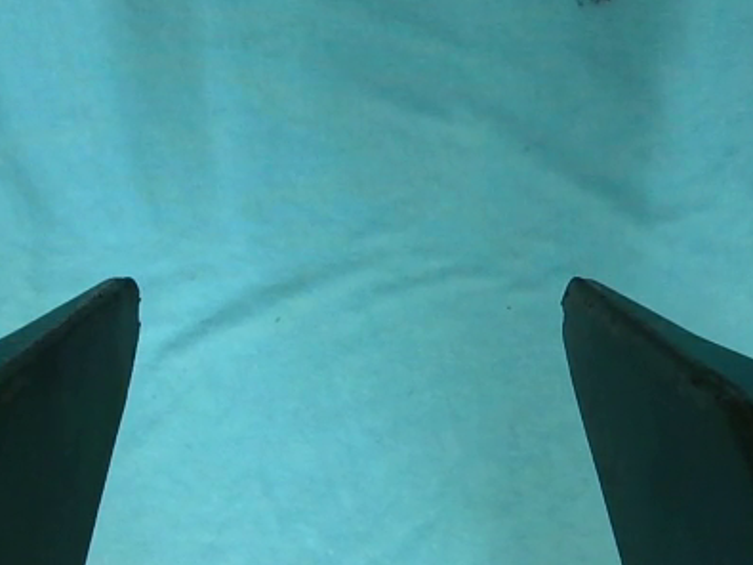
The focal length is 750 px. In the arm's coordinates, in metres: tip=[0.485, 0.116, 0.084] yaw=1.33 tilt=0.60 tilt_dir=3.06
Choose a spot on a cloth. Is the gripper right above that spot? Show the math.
Cloth: at (355, 105)
Going straight down, the gripper lands at: (375, 200)
Error right in the image ≈ -0.006 m
Error up in the image ≈ 0.027 m
Image right, in the arm's axes = (cos(yaw), sin(yaw)) = (cos(1.33), sin(1.33)) = (0.238, 0.971)
Image up, in the arm's axes = (-sin(yaw), cos(yaw)) = (-0.971, 0.238)
Move = error right * image right + error up * image up = -0.006 * (0.238, 0.971) + 0.027 * (-0.971, 0.238) = (-0.028, 0.001) m
Target = tip + move = (0.485, 0.116) + (-0.028, 0.001) = (0.457, 0.117) m
Distance to move = sqrt((-0.028)^2 + 0.001^2) = 0.028 m
Lined up (within 0.02 m)? 0.028 >= 0.02, so no
